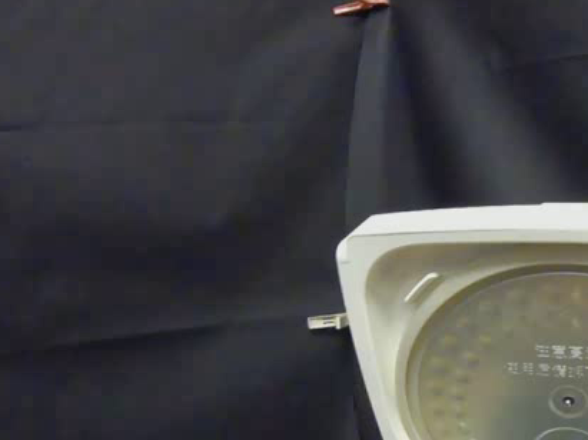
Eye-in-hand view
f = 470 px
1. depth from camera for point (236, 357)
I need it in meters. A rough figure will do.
0.75 meters
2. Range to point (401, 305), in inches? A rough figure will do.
9 inches
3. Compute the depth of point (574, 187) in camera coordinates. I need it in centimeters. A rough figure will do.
51 centimeters
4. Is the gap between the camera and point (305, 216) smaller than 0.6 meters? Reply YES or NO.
NO
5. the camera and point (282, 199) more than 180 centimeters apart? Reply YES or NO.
NO
